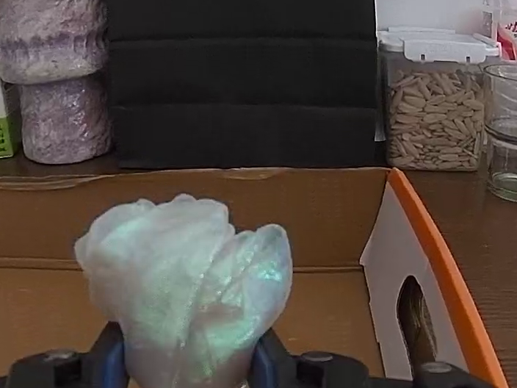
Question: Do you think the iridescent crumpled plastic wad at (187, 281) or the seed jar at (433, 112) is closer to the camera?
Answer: the iridescent crumpled plastic wad

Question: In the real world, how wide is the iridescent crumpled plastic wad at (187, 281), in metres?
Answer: 0.046 m

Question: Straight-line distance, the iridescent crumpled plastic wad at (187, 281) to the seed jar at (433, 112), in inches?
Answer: 16.8 in

